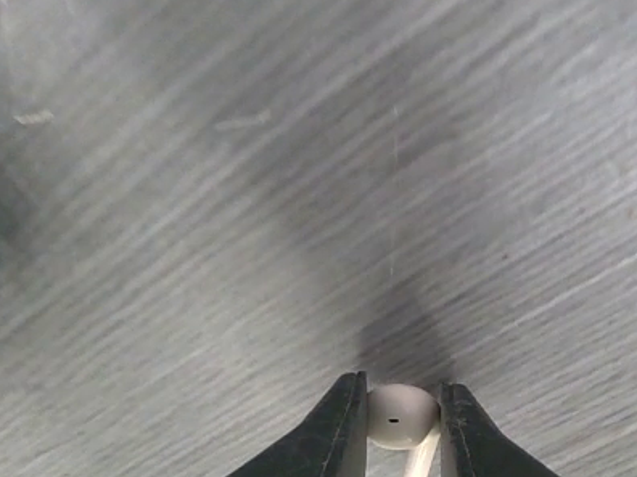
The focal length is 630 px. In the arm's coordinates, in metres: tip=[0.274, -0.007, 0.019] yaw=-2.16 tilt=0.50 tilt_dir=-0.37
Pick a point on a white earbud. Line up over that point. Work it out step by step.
White earbud: at (402, 410)
Spot straight below the gripper: (402, 401)
Error right in the picture: about 0.001 m
Error up in the picture: about 0.000 m
Picture right, in the arm's axes = (cos(yaw), sin(yaw)) = (cos(-2.16), sin(-2.16)) = (-0.556, -0.831)
Picture up, in the arm's axes = (-sin(yaw), cos(yaw)) = (0.831, -0.556)
Move = error right * picture right + error up * picture up = 0.001 * (-0.556, -0.831) + 0.000 * (0.831, -0.556) = (-0.001, -0.001) m
Target = tip + move = (0.274, -0.007) + (-0.001, -0.001) = (0.273, -0.008) m
Distance to move = sqrt((-0.001)^2 + (-0.001)^2) = 0.001 m
Lined up before moving (within 0.02 m)? 0.001 < 0.02, so yes
